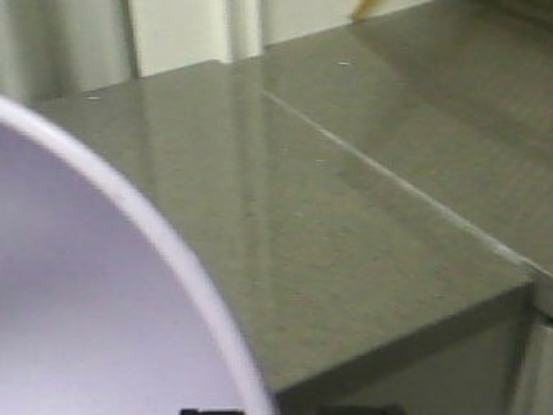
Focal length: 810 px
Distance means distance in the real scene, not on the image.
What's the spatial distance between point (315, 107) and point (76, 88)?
Around 13.4 in.

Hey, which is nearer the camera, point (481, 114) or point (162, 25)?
Point (481, 114).

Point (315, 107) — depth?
Around 39.9 in.

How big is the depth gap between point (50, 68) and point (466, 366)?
Around 15.6 in.

